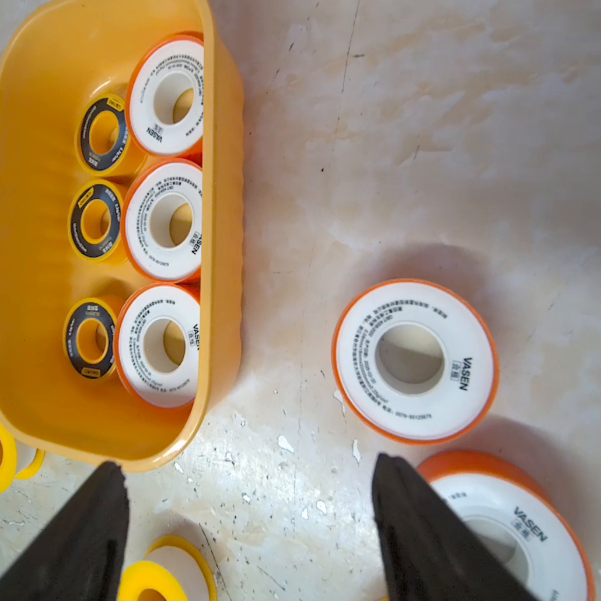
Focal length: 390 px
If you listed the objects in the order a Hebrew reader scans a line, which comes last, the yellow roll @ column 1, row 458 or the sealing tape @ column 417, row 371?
The yellow roll
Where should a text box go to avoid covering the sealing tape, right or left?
Left
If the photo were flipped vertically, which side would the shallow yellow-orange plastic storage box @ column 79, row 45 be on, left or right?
Left
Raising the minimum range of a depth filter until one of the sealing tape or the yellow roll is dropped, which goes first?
The sealing tape
